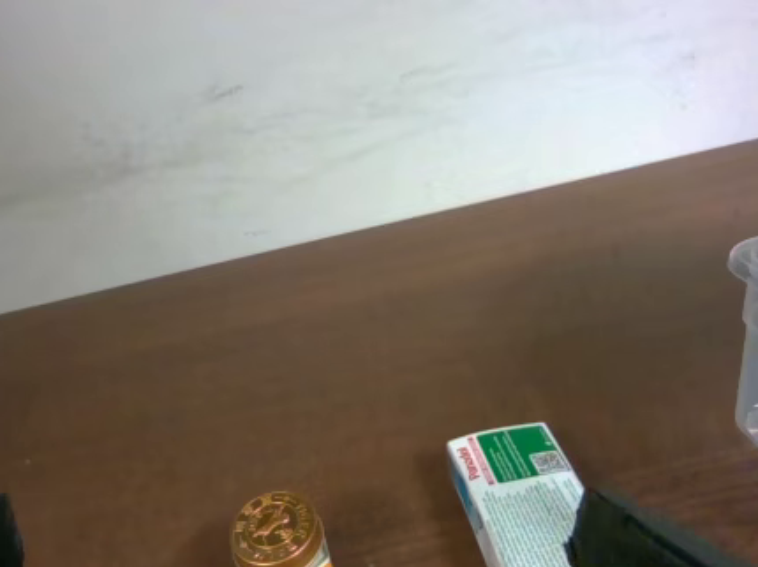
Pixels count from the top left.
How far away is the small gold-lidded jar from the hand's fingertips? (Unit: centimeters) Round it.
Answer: Approx. 15 centimetres.
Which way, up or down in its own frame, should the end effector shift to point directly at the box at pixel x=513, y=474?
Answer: Down.
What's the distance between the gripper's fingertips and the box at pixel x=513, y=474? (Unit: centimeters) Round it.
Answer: Approx. 20 centimetres.
